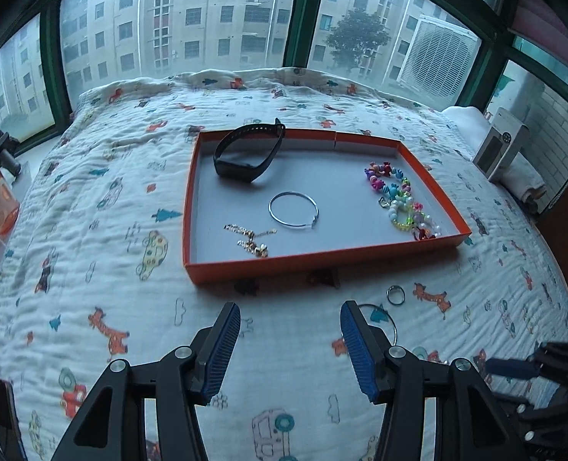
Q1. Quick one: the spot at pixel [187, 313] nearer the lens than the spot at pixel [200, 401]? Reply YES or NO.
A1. NO.

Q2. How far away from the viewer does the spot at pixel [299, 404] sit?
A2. 0.124 meters.

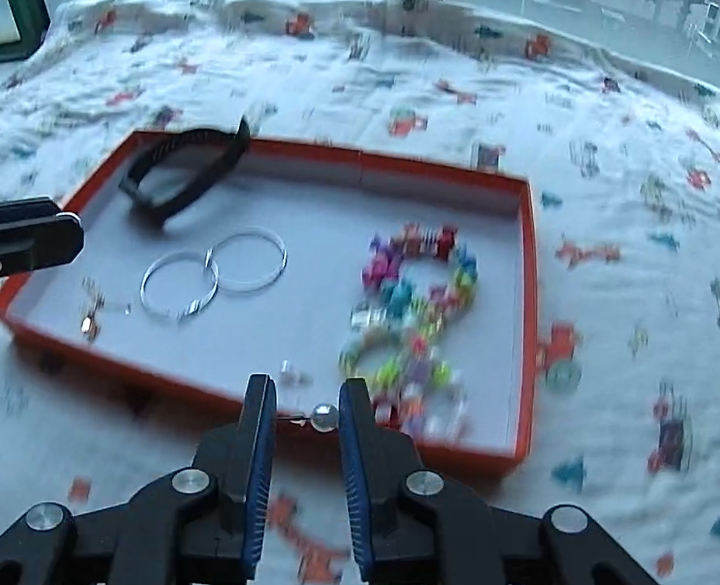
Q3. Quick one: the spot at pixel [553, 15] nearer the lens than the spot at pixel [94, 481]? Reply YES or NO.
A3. NO.

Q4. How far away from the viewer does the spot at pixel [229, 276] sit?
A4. 0.278 meters.

